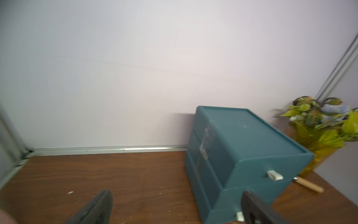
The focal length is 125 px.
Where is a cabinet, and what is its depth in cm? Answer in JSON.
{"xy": [242, 155], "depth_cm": 21.2}
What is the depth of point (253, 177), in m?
0.24
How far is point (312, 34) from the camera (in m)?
0.44
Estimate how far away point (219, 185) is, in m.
0.24
